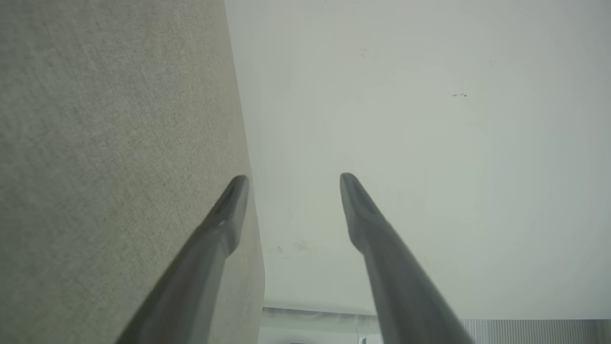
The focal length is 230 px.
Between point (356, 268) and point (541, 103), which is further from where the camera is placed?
point (356, 268)

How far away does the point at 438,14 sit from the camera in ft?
1.65

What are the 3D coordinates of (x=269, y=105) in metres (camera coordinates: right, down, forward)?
(-0.094, -0.158, 0.630)

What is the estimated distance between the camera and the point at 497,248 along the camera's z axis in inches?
36.20

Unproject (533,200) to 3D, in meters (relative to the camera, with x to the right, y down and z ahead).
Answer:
(0.802, 0.127, 0.781)

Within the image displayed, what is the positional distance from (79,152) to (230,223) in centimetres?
11.1

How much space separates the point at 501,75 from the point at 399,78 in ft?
0.85

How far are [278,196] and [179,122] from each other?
2.002ft

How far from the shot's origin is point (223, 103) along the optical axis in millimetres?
313

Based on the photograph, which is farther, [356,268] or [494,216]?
[356,268]

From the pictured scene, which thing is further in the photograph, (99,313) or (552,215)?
(552,215)

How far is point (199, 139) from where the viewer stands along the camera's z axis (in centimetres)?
24.7

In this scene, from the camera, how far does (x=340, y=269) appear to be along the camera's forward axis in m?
1.02

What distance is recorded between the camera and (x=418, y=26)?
51.7 cm

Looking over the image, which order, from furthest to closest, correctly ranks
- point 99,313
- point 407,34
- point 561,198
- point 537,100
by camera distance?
point 561,198, point 537,100, point 407,34, point 99,313

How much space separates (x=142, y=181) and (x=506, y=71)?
0.78m

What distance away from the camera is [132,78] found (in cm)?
15.6

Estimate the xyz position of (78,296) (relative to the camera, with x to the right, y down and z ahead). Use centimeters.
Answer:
(-12.9, 7.6, 12.6)

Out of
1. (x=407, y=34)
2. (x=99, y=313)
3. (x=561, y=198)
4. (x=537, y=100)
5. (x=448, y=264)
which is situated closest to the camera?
(x=99, y=313)

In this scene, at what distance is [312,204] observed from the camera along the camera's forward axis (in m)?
0.82

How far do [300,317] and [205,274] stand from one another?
4.669ft

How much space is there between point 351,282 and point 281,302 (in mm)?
396

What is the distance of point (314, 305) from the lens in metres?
1.20
